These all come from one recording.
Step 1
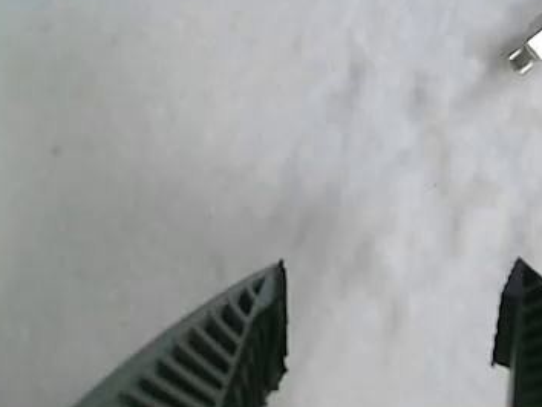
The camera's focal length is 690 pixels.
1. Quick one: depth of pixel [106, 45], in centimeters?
19.6
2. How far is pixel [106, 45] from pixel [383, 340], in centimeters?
11.0
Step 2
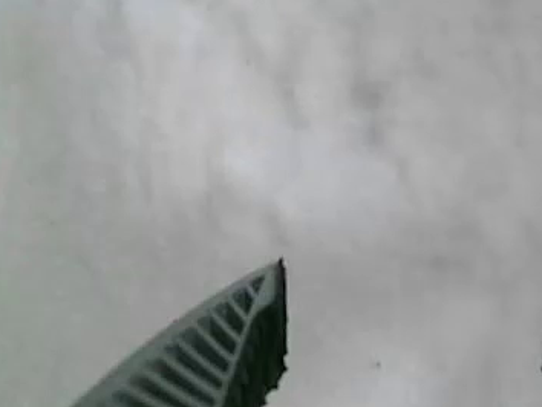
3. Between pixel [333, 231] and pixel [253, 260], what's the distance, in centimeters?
1.8
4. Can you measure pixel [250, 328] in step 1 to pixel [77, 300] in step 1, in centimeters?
8.5
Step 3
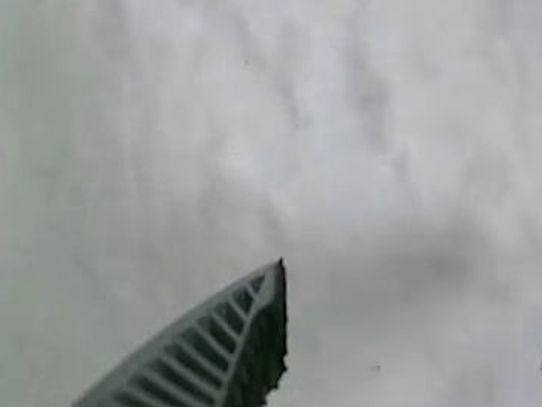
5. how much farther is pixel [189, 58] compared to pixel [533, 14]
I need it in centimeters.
2.2
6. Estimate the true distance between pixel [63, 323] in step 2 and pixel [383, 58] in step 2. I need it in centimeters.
9.2
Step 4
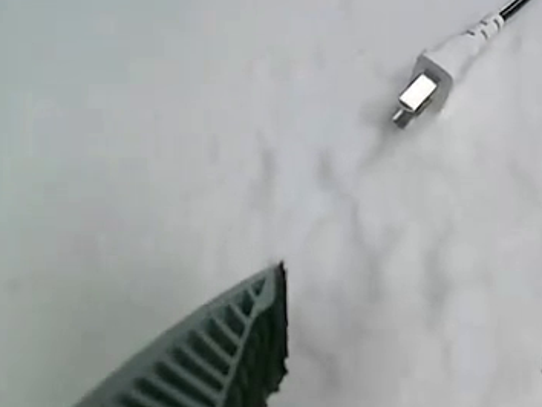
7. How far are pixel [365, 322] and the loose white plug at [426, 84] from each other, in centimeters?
6.6
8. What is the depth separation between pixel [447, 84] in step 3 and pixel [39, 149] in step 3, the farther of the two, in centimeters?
2.8
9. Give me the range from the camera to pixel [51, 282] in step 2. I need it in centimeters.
16.3
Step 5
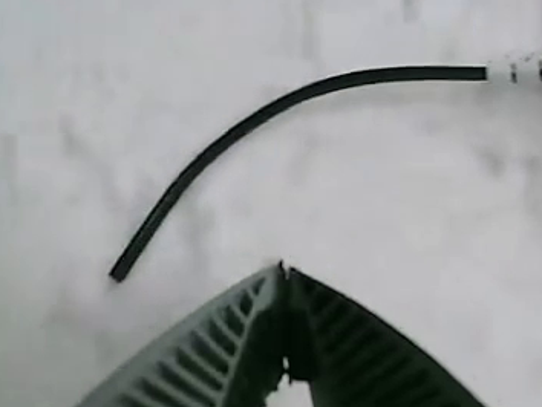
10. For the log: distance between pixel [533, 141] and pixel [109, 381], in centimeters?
11.2
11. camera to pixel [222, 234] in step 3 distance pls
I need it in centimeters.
14.8
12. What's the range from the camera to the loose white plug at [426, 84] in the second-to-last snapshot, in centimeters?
18.7
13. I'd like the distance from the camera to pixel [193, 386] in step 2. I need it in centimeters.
9.8
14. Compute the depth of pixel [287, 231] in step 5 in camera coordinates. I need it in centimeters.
17.1
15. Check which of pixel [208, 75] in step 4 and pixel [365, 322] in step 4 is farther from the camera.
pixel [208, 75] in step 4
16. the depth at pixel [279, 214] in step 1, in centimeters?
17.8
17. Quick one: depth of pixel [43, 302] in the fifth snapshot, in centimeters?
18.2
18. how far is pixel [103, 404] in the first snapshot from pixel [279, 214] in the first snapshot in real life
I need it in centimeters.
9.0
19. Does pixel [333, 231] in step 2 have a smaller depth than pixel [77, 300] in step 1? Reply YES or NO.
YES.
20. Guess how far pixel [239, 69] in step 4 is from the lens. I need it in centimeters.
22.3
